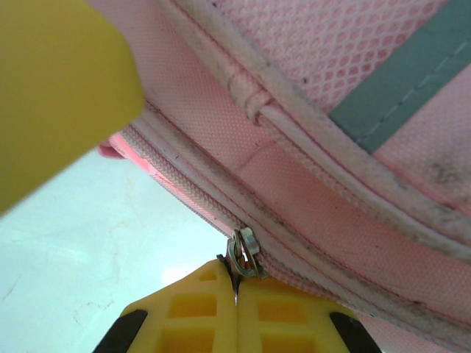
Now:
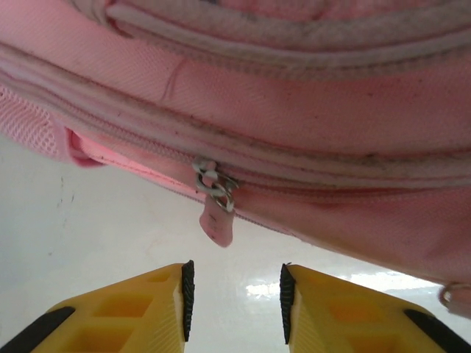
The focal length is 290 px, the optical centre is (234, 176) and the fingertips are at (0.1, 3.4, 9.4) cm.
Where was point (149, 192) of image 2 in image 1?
[134, 178]
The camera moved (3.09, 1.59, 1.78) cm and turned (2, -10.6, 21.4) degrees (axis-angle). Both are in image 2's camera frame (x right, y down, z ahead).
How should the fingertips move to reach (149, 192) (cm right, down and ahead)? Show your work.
Match in image 1: (134, 178)
Lens distortion: small
Without the rotation = (134, 178) rotated by (-2, 10.6, -21.4) degrees = (199, 213)
Shift in x = 199 - 149 = 50 px
Pixels from centre = 199 - 234 = -35 px
Depth = (focal length × move right - pixels from centre × move ahead) / shift = (290 × 3.09 - (-35) × 1.78) / 50 = (896.1 - (-62.3)) / 50 = 958.4 / 50 = 19.2 cm
Right of the camera = (x - centre x) × depth / focal length = (149 - 234) × 19.2 / 290 = -5.6 cm
Down from the camera = (y - centre y) × depth / focal length = (192 - 176) × 19.2 / 290 = 1.1 cm
From the fingertips = (right, down, depth) - fingertips = (-5.6, 1.1, 19.2) - (0.1, 3.4, 9.4) = (-5.7, -2.3, 9.8) cm
If I closed now, would that point be between the fingertips? no
